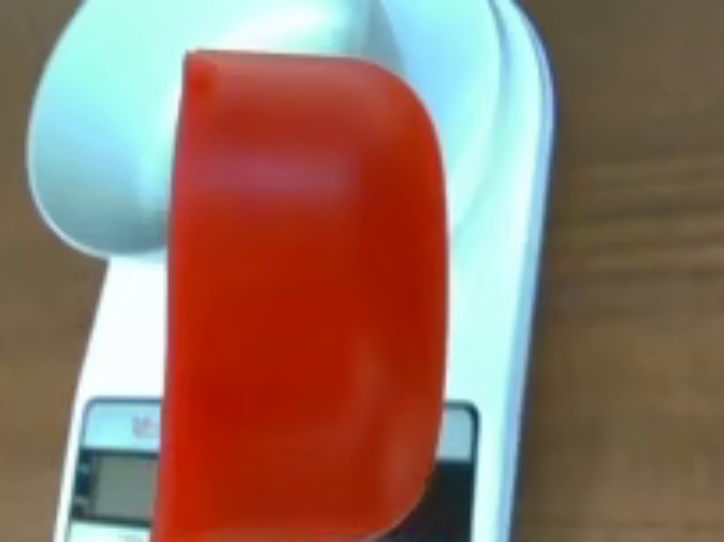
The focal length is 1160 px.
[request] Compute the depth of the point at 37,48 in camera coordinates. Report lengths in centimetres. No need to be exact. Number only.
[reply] 52
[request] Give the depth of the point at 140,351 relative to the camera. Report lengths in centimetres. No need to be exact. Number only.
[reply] 38
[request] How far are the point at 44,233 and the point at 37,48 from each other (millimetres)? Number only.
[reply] 106
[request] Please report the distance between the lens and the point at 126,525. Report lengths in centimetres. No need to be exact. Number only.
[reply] 36
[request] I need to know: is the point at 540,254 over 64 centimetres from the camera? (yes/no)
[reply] no
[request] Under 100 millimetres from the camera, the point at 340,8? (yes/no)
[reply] no
